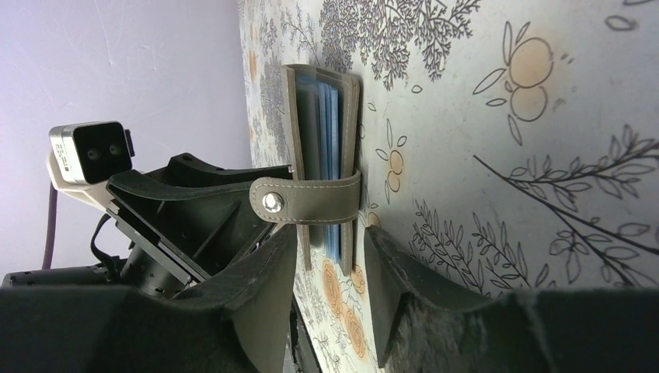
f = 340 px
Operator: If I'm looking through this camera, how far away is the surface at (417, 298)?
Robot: 6.8 cm
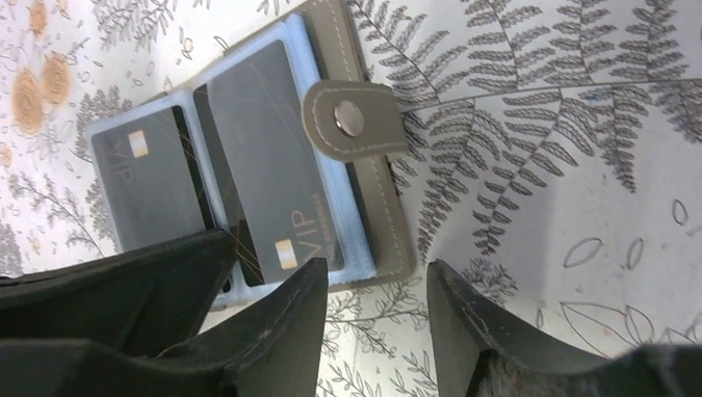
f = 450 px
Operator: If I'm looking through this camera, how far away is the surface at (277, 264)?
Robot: 18.0 cm
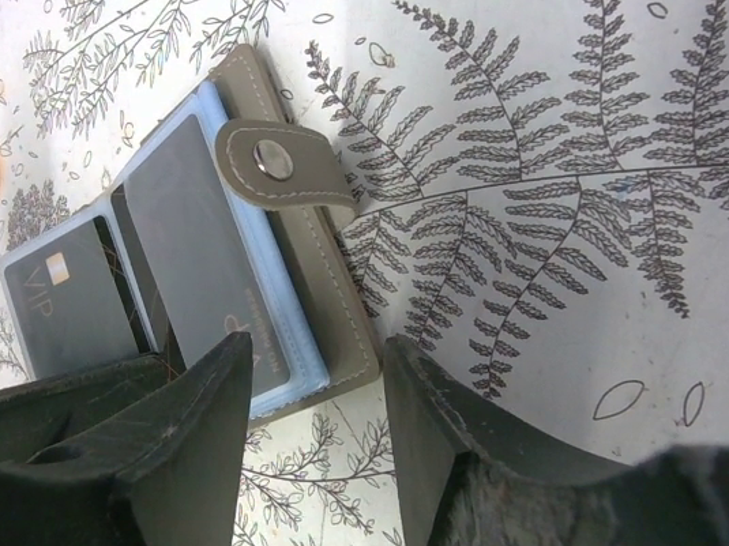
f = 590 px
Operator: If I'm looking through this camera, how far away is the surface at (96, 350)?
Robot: 20.9 cm
